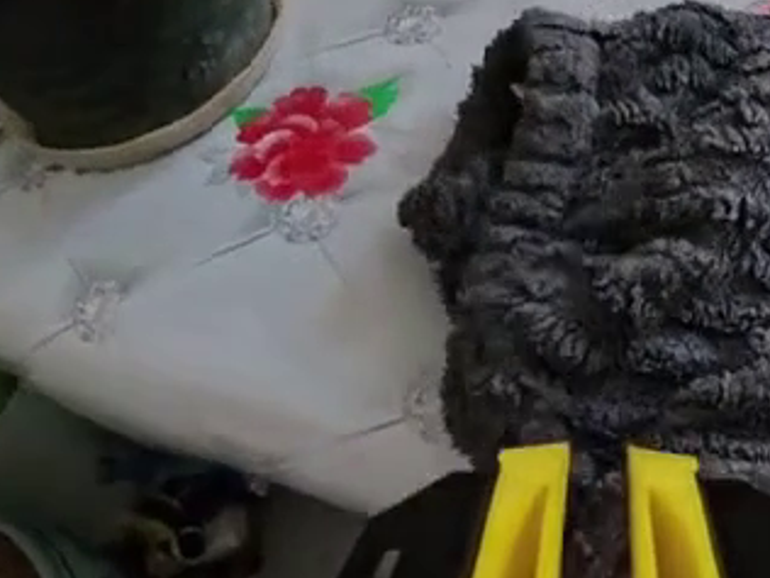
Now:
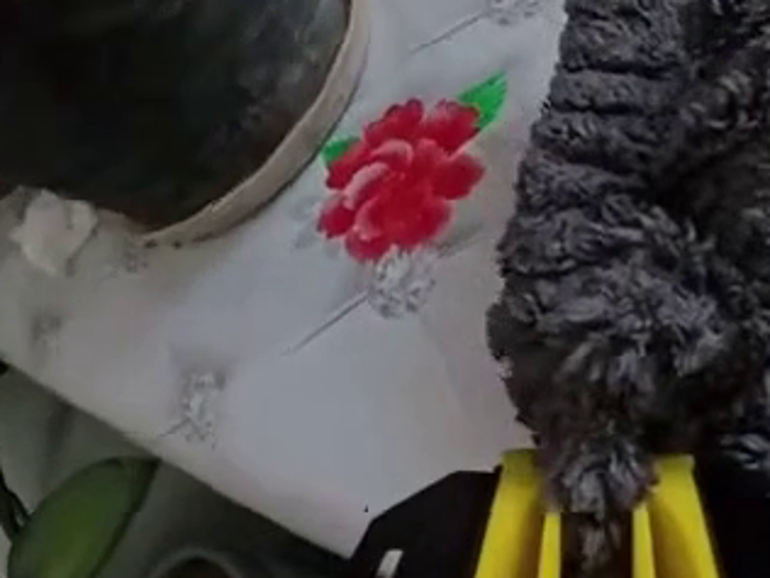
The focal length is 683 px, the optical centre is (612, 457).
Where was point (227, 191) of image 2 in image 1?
[155, 129]
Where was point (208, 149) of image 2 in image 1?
[157, 89]
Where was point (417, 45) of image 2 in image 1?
[324, 45]
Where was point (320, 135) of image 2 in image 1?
[235, 100]
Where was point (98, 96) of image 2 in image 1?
[103, 18]
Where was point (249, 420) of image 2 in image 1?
[145, 327]
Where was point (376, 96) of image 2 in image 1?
[284, 78]
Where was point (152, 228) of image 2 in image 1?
[65, 150]
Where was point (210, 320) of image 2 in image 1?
[114, 239]
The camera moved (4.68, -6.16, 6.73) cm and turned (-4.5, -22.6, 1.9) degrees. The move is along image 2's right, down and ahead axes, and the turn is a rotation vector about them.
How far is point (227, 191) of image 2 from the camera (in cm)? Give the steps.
Same point in image 1: (155, 129)
Lens distortion: too large to triangulate
Depth ≈ 23.0 cm
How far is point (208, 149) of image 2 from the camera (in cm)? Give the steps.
Same point in image 1: (157, 89)
Lens distortion: too large to triangulate
Depth ≈ 20.7 cm
